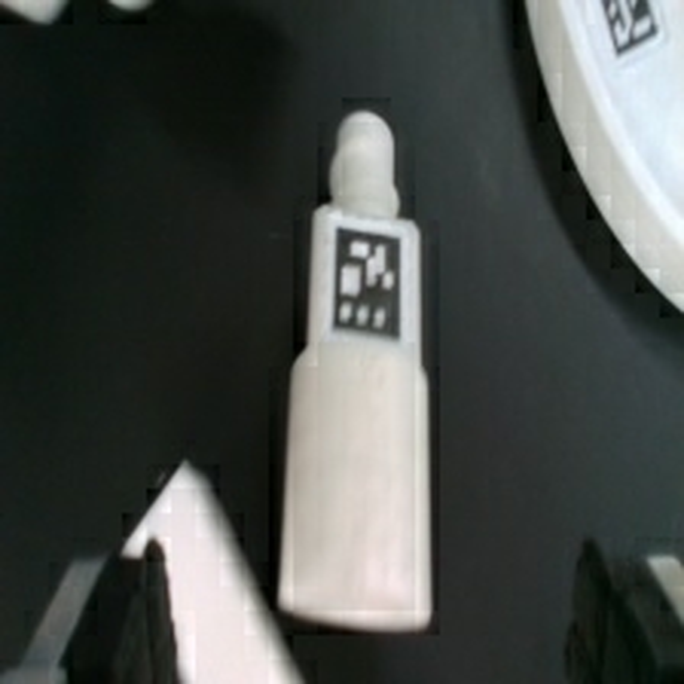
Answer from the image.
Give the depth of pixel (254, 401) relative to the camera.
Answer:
16.4 cm
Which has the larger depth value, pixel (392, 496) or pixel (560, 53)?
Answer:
pixel (560, 53)
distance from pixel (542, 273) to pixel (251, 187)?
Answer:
10.6 cm
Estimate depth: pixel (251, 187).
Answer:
17.1 cm
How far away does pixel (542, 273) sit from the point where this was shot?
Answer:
17.6 cm
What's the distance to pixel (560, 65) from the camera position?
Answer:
17.2 cm
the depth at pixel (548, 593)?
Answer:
16.4 cm
